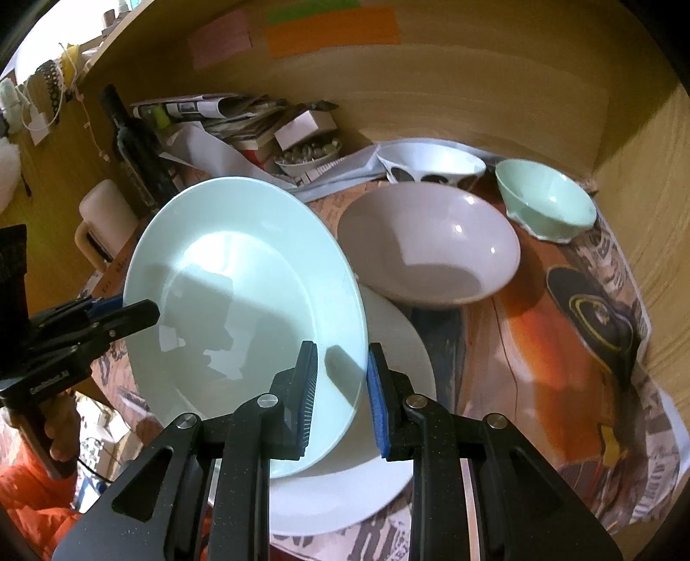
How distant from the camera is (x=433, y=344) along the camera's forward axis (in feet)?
0.63

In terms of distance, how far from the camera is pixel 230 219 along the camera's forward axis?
141 mm

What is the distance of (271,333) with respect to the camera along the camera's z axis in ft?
0.45

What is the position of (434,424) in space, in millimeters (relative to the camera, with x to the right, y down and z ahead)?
(27, 40, 65)

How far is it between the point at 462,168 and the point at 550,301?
20.6cm

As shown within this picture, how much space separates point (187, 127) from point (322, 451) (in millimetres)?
420

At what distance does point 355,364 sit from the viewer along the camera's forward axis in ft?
0.36

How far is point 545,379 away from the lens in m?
0.15

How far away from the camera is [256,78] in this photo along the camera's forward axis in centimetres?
33.0

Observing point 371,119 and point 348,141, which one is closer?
point 371,119

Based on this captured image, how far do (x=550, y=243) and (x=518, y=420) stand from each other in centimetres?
21.4

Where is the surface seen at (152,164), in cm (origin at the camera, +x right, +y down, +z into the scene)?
(-26.2, -17.3, 28.0)

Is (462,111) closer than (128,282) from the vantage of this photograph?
No

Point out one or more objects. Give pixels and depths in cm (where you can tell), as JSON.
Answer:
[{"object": "cream mug", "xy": [104, 220]}, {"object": "large grey-pink bowl", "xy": [431, 242], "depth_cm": 26.3}, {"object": "mint green bowl", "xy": [544, 203], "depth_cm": 26.7}, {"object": "pale mint plate", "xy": [242, 285], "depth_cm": 14.3}, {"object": "flat white plate", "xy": [338, 500], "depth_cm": 11.5}]

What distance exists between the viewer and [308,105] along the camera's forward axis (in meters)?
0.35

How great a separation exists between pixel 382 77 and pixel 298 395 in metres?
0.39

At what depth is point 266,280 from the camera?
0.14 meters

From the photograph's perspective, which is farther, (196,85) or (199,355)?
(196,85)
